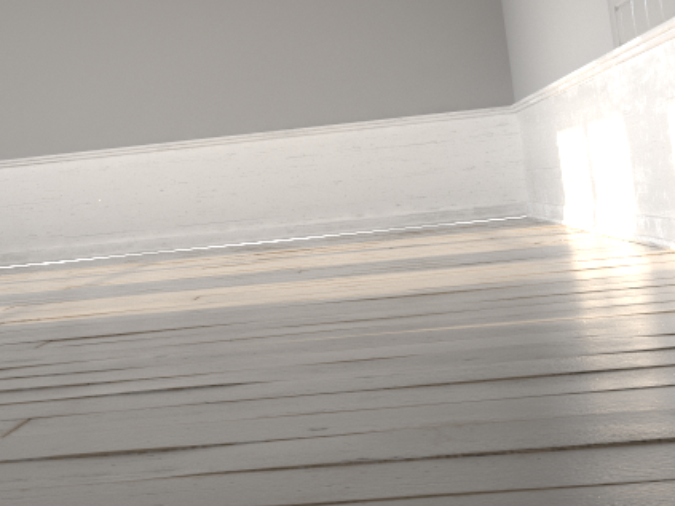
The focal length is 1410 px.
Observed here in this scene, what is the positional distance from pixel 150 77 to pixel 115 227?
86cm

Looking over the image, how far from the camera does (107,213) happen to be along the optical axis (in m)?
7.90

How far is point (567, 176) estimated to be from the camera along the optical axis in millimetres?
6178

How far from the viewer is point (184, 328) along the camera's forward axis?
2.99 metres

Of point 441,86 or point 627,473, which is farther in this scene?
point 441,86

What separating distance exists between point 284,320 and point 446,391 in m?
1.18

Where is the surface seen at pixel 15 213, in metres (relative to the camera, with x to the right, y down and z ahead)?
(-1.82, -0.21, 7.91)

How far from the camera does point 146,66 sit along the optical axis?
7.86m

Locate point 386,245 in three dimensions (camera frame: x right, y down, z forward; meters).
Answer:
(0.20, -0.04, 5.97)

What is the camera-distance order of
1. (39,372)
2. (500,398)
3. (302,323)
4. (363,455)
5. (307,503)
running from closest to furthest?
(307,503) < (363,455) < (500,398) < (39,372) < (302,323)

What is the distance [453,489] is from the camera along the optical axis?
4.12 feet

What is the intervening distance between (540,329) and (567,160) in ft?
12.5

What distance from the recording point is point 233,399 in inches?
74.1

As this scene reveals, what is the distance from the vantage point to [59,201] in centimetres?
791

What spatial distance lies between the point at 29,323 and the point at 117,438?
1942mm

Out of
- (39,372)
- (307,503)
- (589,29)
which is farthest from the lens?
(589,29)

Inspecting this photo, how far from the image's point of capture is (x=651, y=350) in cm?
202

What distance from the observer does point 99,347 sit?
2.76 metres

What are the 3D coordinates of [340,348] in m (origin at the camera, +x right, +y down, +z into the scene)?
(0.00, 0.15, 2.36)

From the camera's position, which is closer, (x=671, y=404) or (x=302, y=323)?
(x=671, y=404)

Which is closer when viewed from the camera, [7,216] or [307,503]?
[307,503]

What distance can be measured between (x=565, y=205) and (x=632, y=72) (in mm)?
1966

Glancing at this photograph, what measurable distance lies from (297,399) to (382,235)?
5.24 m
